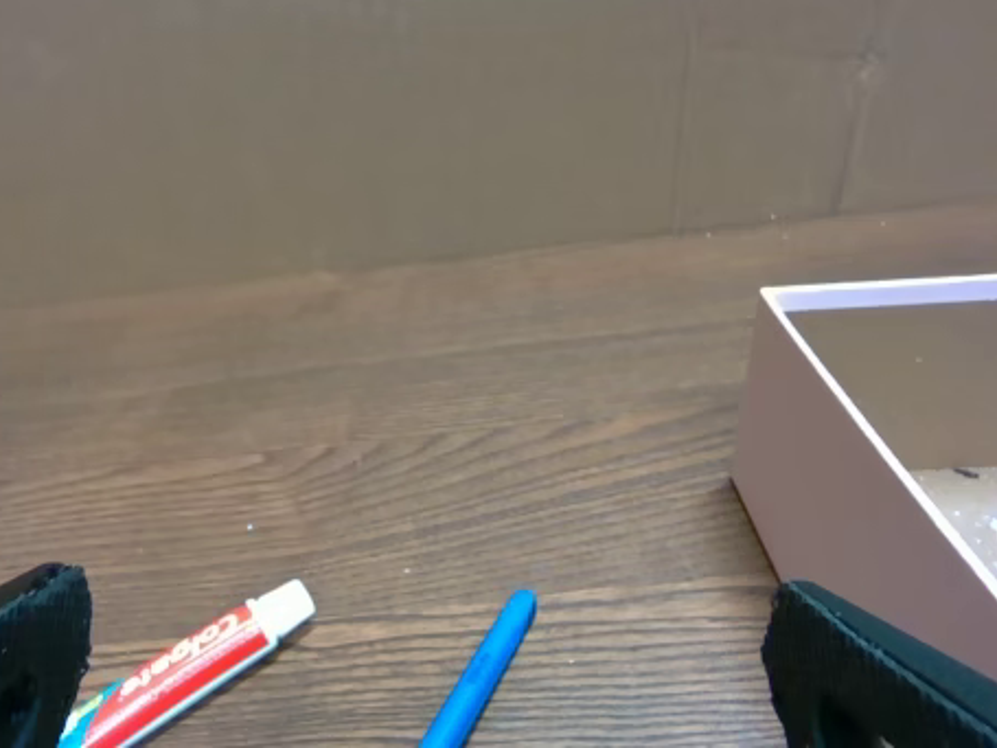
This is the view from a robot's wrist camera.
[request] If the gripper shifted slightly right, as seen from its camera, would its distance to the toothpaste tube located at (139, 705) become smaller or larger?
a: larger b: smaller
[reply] a
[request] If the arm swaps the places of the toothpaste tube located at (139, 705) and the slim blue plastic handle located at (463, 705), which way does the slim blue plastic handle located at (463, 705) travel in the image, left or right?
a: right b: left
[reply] b
